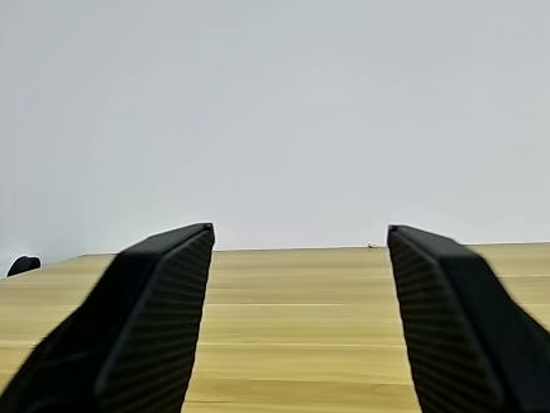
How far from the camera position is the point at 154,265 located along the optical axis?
70mm

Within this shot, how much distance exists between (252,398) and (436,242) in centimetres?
26.0

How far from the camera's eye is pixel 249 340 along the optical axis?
386 mm

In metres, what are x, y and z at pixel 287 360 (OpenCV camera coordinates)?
(0.011, 0.137, 0.344)

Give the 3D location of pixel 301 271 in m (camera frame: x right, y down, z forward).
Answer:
(0.041, 0.100, 0.586)

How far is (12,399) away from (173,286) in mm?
30

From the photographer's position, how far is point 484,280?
6.6 centimetres

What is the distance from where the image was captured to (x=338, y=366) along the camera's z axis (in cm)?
33.0

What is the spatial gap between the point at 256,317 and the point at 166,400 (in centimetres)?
37.4

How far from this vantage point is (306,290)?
1.680 ft

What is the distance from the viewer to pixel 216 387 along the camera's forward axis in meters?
0.31

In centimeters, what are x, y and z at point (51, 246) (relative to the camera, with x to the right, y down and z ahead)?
(-49.6, 8.8, 87.0)

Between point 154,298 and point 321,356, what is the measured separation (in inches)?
12.28

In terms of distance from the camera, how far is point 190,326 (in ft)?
0.28

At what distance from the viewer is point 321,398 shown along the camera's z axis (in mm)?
289

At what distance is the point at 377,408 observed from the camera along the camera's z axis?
27.4cm
